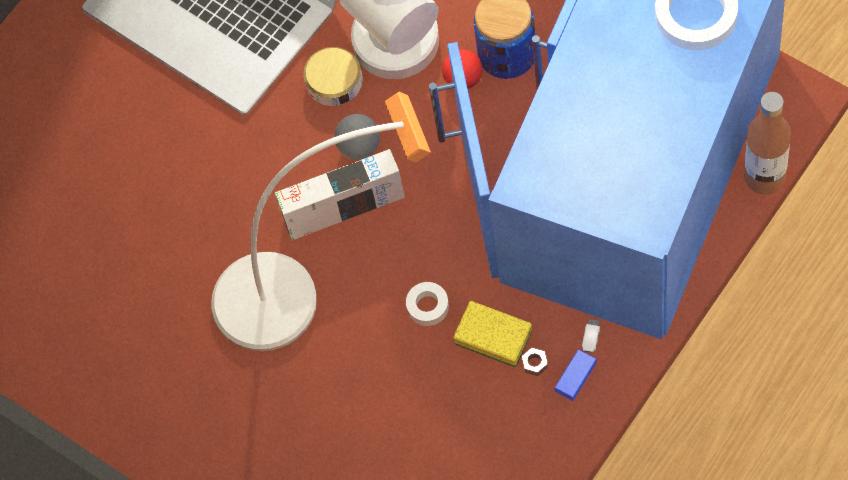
Relative to the camera, the nut near (531, 355) sits at a depth of 11.4 feet.
The depth of the block near (575, 375) is 11.3 feet.
distance from the nut near (531, 355) to the block near (575, 375) is roughly 0.2 feet
Along the camera's viewing axis, the box near (340, 194) is 11.6 feet out.
Measured in 3D, the distance from the box near (340, 194) to the spot at pixel (657, 410) is 3.4 feet.
The Euclidean distance from the spot at pixel (702, 430) to the spot at pixel (538, 5) measures 3.1 feet.
distance from the spot at pixel (364, 106) to the spot at pixel (703, 61) is roughly 1.9 feet
